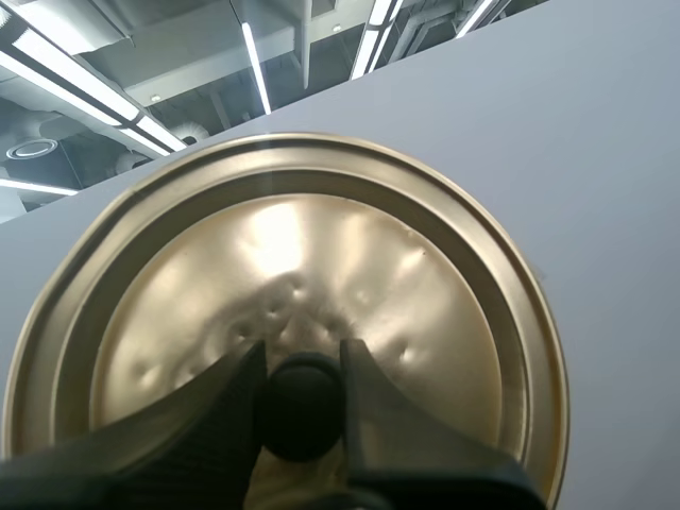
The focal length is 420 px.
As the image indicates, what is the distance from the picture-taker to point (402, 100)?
1.155ft

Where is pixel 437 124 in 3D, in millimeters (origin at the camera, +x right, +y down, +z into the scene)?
(76, -110, 351)

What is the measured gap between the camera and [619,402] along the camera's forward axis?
31.3 cm

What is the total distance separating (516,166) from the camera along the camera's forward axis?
0.35m

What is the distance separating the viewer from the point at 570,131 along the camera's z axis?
0.36 metres

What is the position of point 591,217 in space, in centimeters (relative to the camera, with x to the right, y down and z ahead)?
(20.6, -3.1, 34.7)

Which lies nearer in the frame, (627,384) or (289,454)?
(289,454)

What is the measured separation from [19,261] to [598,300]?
1.391ft

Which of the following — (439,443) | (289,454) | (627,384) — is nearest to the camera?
(439,443)

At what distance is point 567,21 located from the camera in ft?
1.24

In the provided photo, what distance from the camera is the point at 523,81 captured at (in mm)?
364

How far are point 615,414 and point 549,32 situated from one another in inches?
13.09

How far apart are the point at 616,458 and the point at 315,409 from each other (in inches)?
11.74

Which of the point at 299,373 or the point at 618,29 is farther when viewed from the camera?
the point at 618,29

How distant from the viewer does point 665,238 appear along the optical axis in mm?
344

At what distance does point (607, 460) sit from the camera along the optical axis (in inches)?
11.77

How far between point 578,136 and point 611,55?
8.9cm

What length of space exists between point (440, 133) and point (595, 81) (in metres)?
0.15

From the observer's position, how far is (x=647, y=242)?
0.34 m

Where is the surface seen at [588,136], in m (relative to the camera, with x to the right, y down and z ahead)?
(0.210, -0.103, 0.357)

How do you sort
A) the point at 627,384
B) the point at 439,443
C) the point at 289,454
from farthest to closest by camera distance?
the point at 627,384 → the point at 289,454 → the point at 439,443

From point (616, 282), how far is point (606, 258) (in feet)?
0.07
